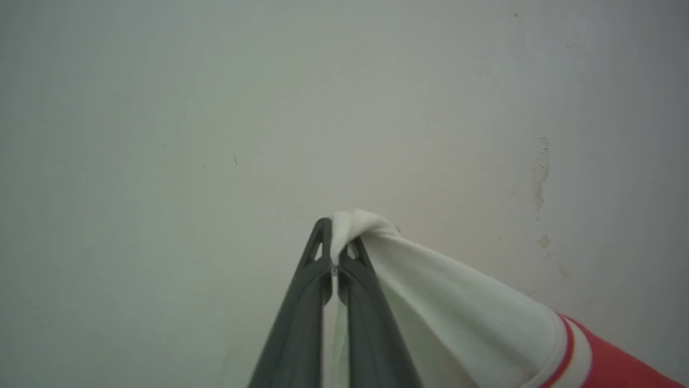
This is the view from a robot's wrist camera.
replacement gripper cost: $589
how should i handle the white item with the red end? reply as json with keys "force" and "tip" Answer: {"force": "gentle but secure", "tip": "pinch it at a fold and lift slowly so it doesn't slip or snag"}
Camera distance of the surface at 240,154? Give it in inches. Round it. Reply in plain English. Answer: I'd estimate 10 in.
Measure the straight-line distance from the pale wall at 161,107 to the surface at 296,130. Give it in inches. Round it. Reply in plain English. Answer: approx 5 in
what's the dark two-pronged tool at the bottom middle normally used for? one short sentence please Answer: it's normally used for gripping and picking things up.
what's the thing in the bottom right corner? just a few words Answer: white and red fabric
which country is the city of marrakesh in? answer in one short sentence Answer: marrakesh is in morocco.
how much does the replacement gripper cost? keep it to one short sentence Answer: the replacement gripper costs $589.
